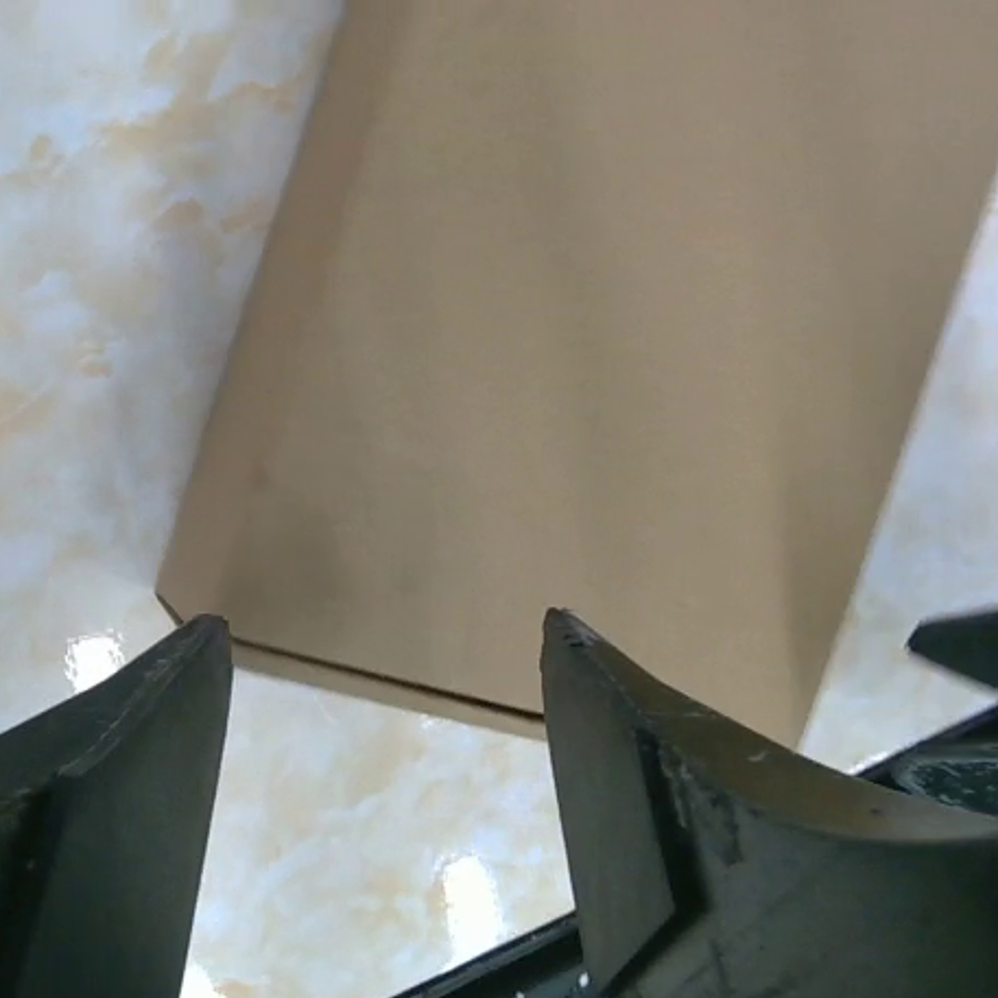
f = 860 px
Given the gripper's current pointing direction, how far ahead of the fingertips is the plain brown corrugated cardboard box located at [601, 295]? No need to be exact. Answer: About 9 centimeters.
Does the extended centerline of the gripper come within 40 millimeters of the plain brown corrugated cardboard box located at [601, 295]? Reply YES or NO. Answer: NO.
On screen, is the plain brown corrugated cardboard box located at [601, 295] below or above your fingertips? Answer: Above.
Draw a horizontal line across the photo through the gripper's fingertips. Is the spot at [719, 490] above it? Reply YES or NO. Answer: YES.
